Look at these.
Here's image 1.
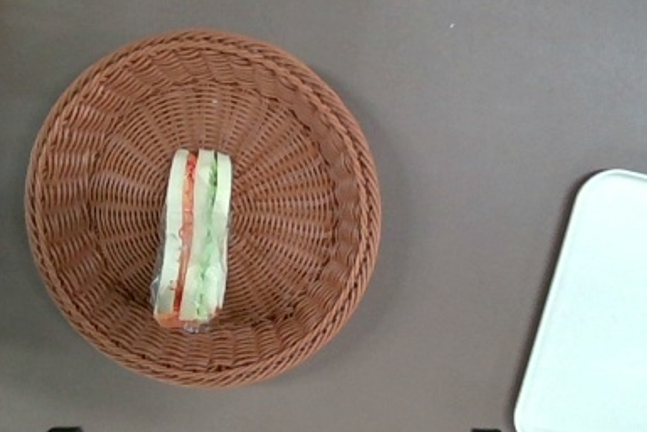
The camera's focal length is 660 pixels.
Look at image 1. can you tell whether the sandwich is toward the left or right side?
left
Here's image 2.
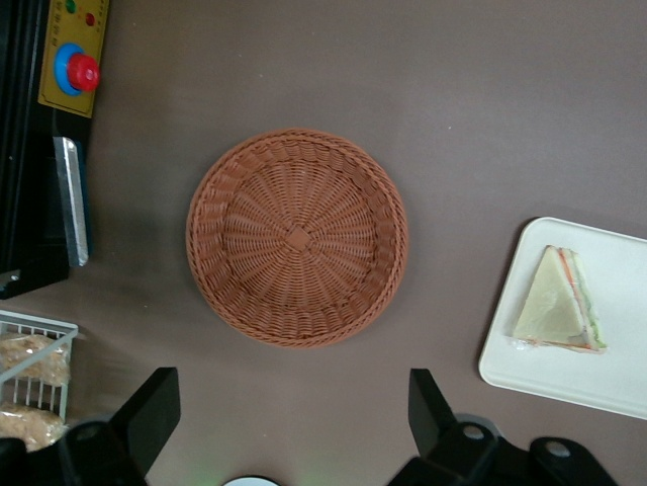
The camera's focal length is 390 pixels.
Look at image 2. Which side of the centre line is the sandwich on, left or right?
right
